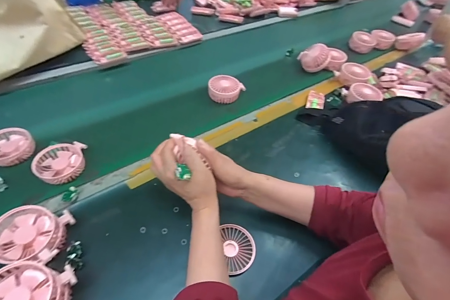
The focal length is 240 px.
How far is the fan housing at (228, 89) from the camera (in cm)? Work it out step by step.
Edge pixels: (207, 89), (245, 89)
Actual span ≈ 10.8 cm
Apparent span = 245 − 207 = 38 px
Distance from the camera = focal length × actual span / apparent span = 240 × 10.8 / 38 = 68.2 cm
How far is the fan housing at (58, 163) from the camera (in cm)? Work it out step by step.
Edge pixels: (31, 164), (85, 164)
Actual span ≈ 11.5 cm
Apparent span = 85 − 31 = 54 px
Distance from the camera = focal length × actual span / apparent span = 240 × 11.5 / 54 = 51.1 cm
